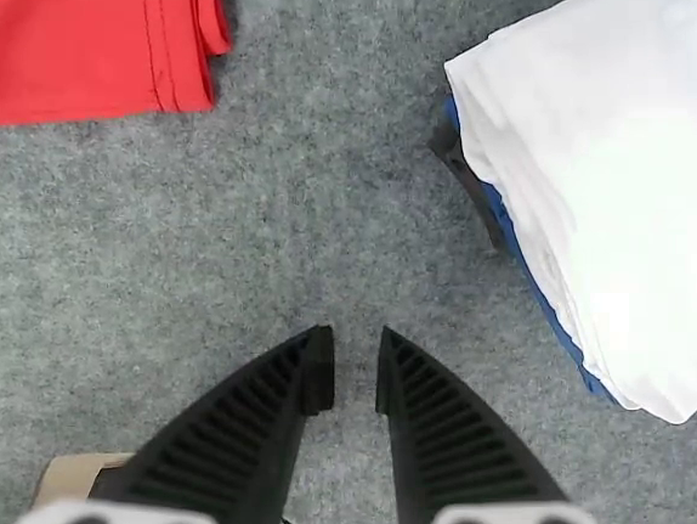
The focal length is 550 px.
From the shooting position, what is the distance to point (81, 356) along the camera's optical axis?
0.810ft

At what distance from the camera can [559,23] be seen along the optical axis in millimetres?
176

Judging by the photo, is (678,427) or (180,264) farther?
(678,427)

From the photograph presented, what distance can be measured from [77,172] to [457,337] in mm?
177

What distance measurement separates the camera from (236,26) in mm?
213

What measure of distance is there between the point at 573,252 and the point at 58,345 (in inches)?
8.48

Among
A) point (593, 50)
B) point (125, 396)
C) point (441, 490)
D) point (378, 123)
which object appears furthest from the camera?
point (125, 396)

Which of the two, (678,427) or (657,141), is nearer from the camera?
(657,141)

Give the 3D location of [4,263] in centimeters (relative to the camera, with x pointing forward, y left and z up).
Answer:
(23.6, 14.4, 0.0)

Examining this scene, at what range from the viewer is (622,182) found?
0.174 metres

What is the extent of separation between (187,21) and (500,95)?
0.385 feet

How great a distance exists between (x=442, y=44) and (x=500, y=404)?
0.546 feet

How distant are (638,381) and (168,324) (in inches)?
7.32

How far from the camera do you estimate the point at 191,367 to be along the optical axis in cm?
24.8

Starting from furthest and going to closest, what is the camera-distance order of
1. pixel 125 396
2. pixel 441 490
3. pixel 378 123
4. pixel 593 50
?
pixel 125 396, pixel 378 123, pixel 593 50, pixel 441 490

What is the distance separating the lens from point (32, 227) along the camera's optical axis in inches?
9.15

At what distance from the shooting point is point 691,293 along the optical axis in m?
0.175

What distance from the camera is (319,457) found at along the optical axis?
0.870 feet

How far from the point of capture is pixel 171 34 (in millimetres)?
206

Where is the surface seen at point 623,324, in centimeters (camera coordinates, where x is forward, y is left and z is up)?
(17.6, -9.0, -2.0)

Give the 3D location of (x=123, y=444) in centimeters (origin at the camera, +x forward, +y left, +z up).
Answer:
(25.7, 10.3, -8.3)

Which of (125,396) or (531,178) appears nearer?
(531,178)

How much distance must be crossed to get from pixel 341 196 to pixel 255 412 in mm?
141
